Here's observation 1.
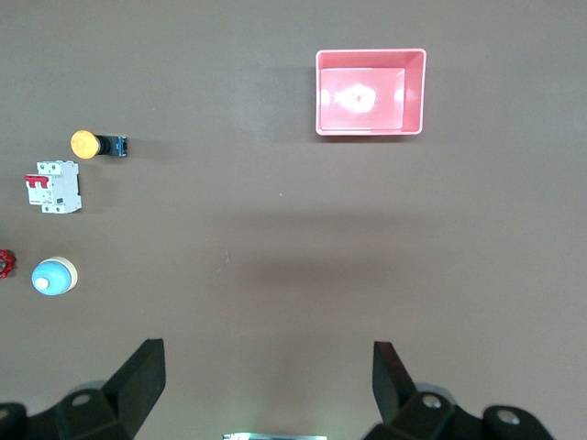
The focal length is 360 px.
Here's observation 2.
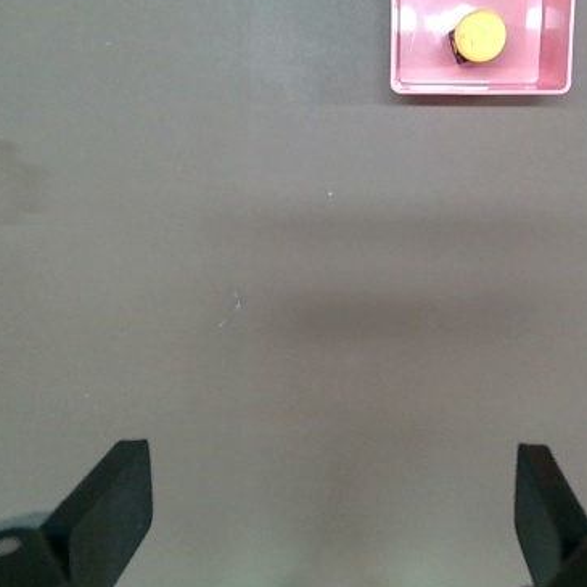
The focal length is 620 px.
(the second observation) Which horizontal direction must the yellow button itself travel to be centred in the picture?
Left
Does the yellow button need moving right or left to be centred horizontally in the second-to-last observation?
Right
